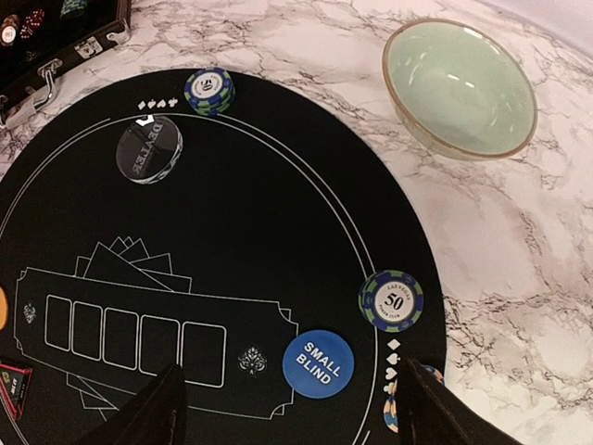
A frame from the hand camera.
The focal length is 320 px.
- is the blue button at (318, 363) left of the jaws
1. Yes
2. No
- 2.
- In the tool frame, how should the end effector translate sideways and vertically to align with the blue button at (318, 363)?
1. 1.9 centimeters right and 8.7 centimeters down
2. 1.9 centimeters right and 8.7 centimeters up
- 1.
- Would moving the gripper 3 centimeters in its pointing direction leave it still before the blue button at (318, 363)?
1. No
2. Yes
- 2.
